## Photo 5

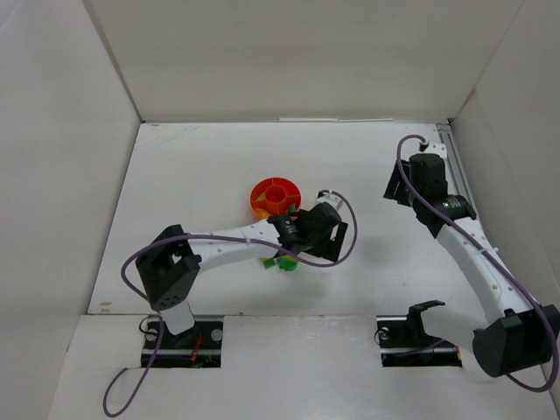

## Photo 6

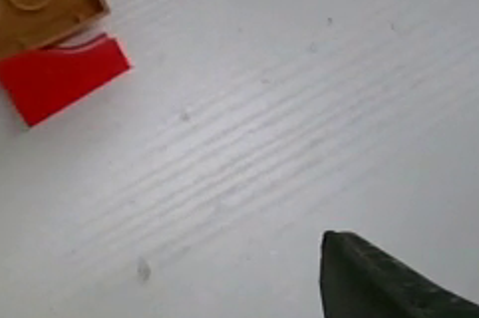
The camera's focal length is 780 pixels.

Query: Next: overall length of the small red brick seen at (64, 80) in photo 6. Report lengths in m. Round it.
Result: 0.03
